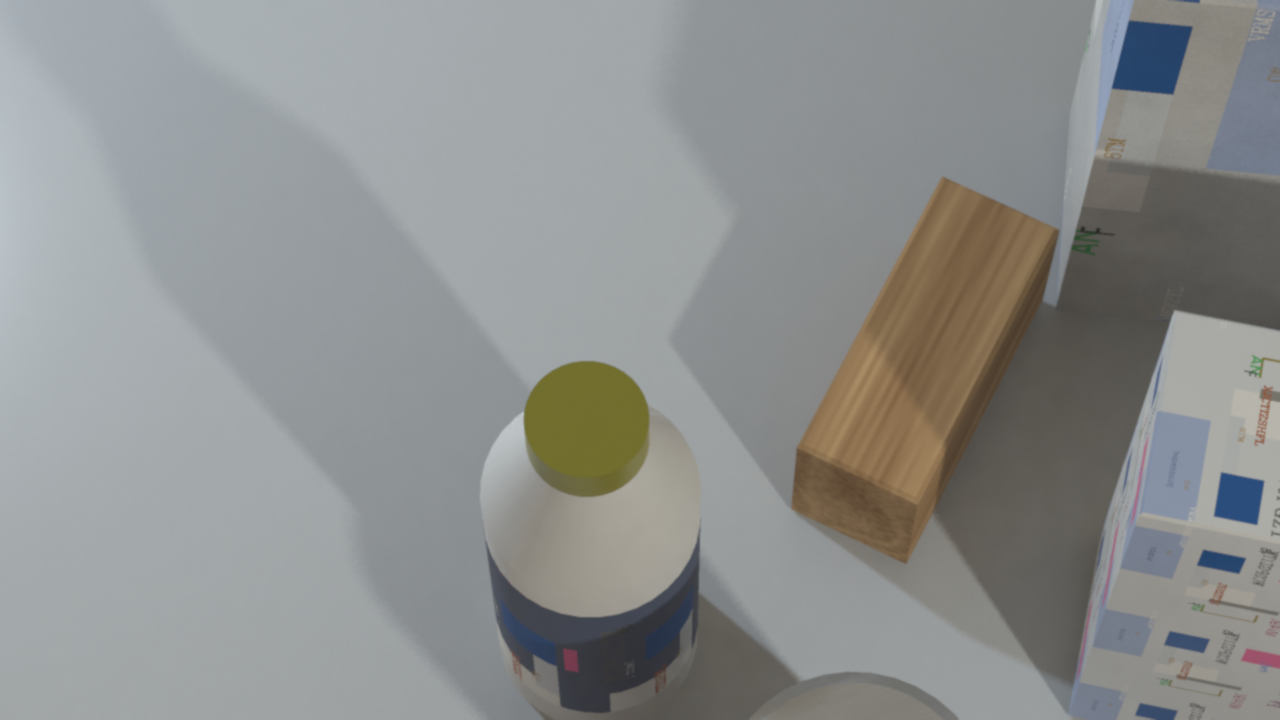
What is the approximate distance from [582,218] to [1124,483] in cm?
19.8

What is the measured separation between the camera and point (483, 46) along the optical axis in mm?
1063

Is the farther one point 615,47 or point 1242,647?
point 615,47

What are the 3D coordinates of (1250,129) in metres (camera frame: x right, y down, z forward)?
(0.157, -0.059, 0.910)

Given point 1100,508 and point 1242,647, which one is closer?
point 1242,647

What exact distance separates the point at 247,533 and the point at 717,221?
0.542 feet

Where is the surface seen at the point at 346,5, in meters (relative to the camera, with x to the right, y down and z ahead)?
(-0.088, -0.107, 1.069)

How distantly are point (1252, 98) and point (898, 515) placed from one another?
155mm

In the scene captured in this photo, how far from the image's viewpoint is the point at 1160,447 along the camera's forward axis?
840mm

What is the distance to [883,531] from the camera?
98.3cm

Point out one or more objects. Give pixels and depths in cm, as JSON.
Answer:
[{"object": "bottle", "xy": [593, 547], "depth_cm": 86.5}]

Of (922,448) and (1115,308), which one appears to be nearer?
(922,448)

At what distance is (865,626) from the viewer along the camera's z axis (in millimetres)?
991

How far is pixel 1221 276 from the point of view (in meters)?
0.99

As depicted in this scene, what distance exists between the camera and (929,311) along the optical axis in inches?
38.33

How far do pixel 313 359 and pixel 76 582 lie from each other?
0.307 feet

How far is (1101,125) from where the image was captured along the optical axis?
92.0 centimetres

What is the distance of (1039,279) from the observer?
992 mm
